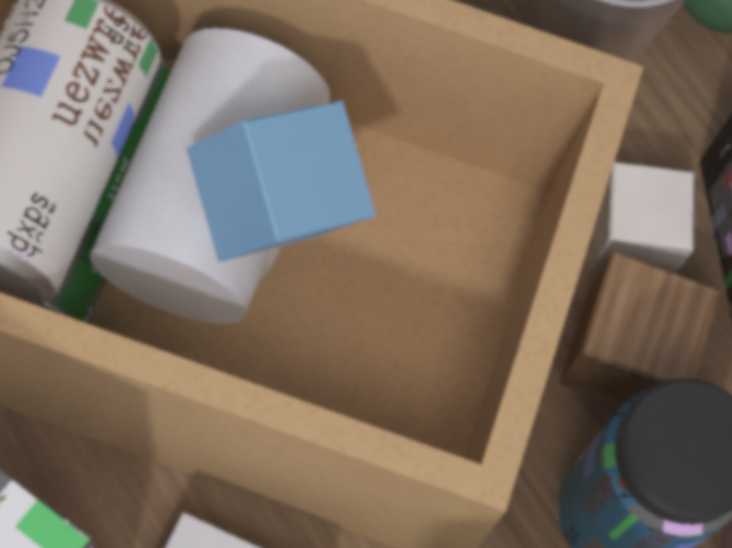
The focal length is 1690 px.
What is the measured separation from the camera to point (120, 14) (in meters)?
0.695

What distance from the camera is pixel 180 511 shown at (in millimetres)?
744

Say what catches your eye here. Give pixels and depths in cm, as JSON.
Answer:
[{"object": "jar", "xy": [659, 478], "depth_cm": 64.3}, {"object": "cube", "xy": [638, 331], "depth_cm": 73.8}]

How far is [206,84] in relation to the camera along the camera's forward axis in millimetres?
706

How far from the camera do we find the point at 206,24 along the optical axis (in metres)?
0.771

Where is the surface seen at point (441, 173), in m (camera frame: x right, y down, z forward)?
(0.036, -0.048, 0.808)

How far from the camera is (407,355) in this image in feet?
2.543

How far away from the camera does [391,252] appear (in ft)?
2.598

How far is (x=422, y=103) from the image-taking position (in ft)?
2.529

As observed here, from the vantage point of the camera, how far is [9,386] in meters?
0.715
